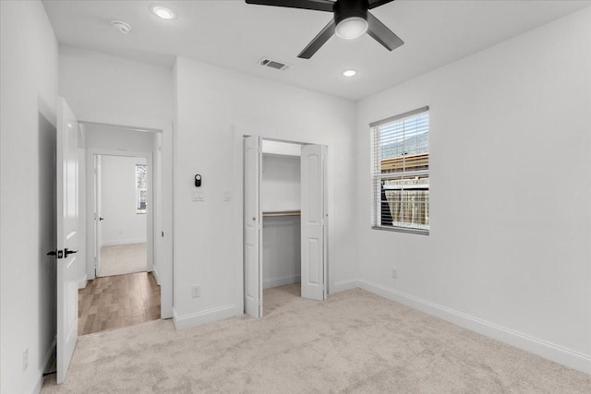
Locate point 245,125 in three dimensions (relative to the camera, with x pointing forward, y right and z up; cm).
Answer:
(341, -58, 82)

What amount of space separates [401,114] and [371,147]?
610 mm

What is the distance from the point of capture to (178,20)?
240cm

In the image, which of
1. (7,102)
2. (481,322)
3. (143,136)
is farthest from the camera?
(143,136)

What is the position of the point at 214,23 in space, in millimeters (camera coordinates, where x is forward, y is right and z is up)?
(2441, -669, 1437)

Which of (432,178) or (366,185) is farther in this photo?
(366,185)

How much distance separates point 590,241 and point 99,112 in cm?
435

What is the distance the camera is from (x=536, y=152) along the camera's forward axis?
8.30 ft

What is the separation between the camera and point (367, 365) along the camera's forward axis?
2299 millimetres

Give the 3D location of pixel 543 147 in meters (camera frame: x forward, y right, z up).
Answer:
(2.49, 2.10, 0.42)

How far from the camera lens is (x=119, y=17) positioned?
2.36m

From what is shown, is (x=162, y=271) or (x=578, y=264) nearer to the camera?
(x=578, y=264)

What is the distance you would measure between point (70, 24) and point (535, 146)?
4.05m

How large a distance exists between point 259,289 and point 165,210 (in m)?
1.34

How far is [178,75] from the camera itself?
299 centimetres

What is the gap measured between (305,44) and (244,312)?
2.88 meters

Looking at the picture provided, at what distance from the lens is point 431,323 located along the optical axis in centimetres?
309

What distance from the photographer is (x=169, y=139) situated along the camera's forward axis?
125 inches

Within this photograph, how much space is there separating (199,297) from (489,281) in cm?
288

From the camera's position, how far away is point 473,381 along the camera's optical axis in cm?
211

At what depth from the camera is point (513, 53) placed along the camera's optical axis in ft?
8.70

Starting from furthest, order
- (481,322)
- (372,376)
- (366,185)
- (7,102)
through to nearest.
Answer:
(366,185) > (481,322) > (372,376) > (7,102)
